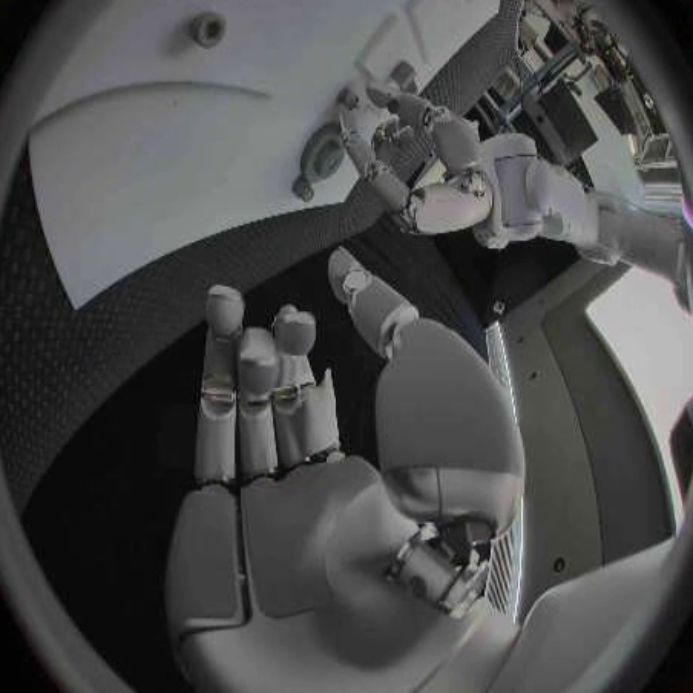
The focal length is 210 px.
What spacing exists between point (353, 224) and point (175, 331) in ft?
1.549

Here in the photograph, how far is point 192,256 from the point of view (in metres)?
0.155

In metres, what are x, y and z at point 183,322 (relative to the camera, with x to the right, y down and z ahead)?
(-0.203, -0.023, 0.208)

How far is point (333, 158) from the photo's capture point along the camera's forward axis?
0.183 meters

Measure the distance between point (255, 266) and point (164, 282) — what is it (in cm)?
14.8

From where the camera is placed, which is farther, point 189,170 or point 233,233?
point 233,233

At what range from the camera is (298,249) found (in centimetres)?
36.7

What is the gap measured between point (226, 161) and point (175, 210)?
46mm

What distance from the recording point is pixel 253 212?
0.182m

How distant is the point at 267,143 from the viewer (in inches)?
5.02

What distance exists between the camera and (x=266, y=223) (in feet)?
0.728

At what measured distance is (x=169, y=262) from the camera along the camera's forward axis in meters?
0.133

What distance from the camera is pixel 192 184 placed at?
101mm

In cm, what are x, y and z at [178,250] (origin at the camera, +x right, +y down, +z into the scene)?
(-14.5, -6.6, 13.5)

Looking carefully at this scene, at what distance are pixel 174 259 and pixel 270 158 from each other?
111 millimetres

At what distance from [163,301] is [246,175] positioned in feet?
0.418

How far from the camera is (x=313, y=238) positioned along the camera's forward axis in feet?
1.260

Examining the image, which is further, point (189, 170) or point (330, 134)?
point (330, 134)

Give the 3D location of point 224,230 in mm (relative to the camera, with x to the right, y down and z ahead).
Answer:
(-120, -91, 170)

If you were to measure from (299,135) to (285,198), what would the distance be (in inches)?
2.75
